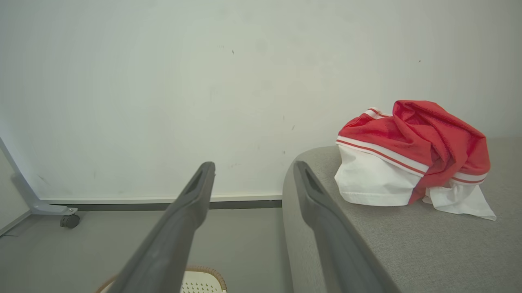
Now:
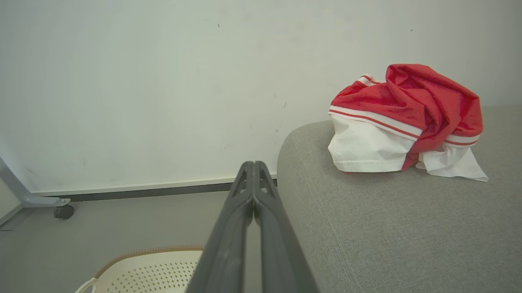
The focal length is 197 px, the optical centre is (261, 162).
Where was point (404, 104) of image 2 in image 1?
[411, 141]
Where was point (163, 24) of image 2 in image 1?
[181, 49]
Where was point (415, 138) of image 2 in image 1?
[421, 174]
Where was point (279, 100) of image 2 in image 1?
[287, 123]
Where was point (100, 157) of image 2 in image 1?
[111, 169]
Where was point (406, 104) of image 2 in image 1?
[412, 141]
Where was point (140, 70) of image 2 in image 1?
[156, 90]
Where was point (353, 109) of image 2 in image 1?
[360, 141]
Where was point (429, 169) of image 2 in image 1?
[435, 205]
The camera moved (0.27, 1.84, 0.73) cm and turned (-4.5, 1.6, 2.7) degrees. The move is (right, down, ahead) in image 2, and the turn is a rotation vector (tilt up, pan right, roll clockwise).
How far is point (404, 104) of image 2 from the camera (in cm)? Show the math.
Same point in image 1: (411, 141)
Lens distortion: small
Without the rotation = (411, 141) rotated by (4.5, -1.6, -2.7) degrees = (403, 119)
Disparity in y = 119 - 104 = 15 px
Pixels from centre = 119 - 162 = -43 px
Depth = (focal length · move down - pixels from centre · move ahead) / disparity = (197 · 1.84 - (-43) · 0.73) / 15 = (362.48 - (-31.39)) / 15 = 393.87 / 15 = 26.3 cm
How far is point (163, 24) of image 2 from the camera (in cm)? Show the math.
Same point in image 1: (181, 49)
Lens distortion: too large to triangulate
Depth by eye ≈ 53.3 cm
